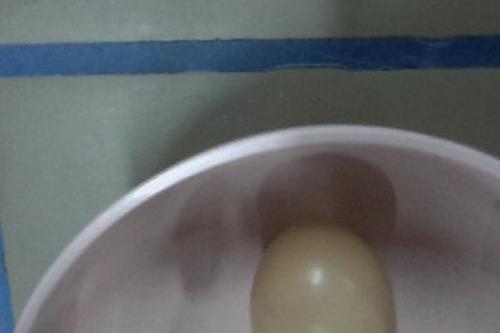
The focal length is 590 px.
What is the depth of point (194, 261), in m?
0.18
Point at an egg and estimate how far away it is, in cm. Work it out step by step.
Pixel: (323, 305)
Endpoints: (251, 318), (394, 318)
Size in pixels = 394 - 251 = 143 px
True size: about 4.1 cm
Depth = focal length * true size / size in pixels = 590 * 4.1 / 143 = 16.9 cm
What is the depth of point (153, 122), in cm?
18.3
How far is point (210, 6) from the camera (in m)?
0.17
